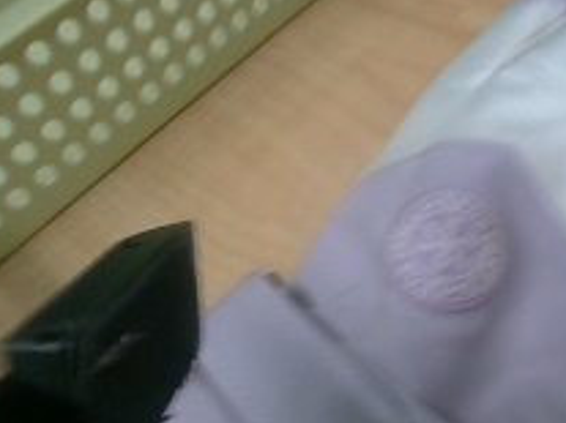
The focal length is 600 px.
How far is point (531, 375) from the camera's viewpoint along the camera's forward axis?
0.400 ft

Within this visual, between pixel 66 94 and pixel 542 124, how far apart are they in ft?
0.648

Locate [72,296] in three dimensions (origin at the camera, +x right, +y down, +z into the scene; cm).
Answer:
(-2.5, 1.0, 7.4)

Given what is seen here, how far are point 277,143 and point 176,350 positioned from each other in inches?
8.01

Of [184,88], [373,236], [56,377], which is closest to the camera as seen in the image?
[56,377]

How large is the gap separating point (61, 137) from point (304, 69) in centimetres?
11.8

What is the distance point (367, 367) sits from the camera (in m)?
0.133

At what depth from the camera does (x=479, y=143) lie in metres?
0.147

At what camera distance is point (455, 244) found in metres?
0.134

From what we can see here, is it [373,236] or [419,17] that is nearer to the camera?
[373,236]

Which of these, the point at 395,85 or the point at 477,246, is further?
the point at 395,85

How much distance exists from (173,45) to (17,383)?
24.3 cm

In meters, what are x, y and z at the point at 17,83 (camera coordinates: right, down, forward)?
(-0.101, -0.050, 0.249)

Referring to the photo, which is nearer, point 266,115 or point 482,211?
point 482,211

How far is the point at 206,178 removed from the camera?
0.282 metres

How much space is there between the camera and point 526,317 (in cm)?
12.9

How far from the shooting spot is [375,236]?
154 millimetres

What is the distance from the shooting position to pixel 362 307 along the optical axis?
0.145 metres

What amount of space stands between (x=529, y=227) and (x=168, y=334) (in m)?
0.092

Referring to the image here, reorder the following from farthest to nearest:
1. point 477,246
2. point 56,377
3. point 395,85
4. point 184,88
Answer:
point 184,88 → point 395,85 → point 477,246 → point 56,377

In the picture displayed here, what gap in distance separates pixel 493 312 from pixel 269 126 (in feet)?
0.592

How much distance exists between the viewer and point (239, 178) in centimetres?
27.6

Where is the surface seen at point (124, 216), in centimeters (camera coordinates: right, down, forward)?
(-7.0, 0.3, 28.1)
